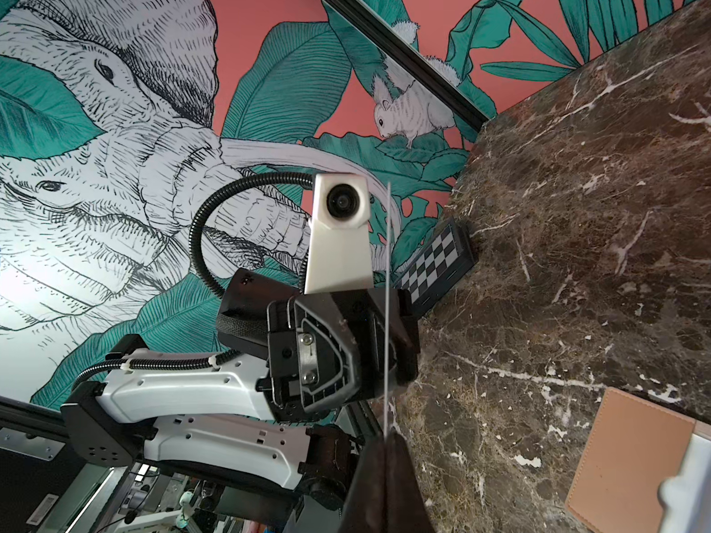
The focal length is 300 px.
The spot at column 693, row 161 has a depth from the camera of twenty-eight centimetres.
Comparing the spot at column 595, row 77 with the tan card holder located at column 628, row 455, the object at greater depth is the spot at column 595, row 77.
The camera is separated from the spot at column 24, row 176 by sixty centimetres.
Relative to the camera, the spot at column 299, row 28 sits at a depth of seventy centimetres.
The spot at column 124, row 136 appears at a camera distance of sixty-four centimetres.
The depth of the spot at column 463, row 227 is sixty-three centimetres.
